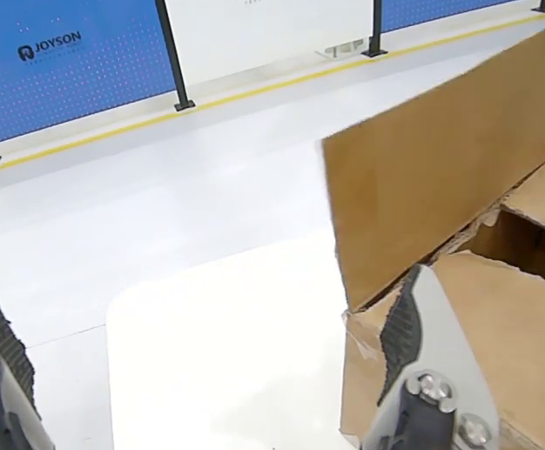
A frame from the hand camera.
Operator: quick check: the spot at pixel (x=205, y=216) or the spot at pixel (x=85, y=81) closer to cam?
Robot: spot at pixel (x=205, y=216)
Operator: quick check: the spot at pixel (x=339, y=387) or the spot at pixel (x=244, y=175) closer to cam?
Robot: spot at pixel (x=339, y=387)
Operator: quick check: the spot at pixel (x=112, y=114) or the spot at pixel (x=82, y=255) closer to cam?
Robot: spot at pixel (x=82, y=255)
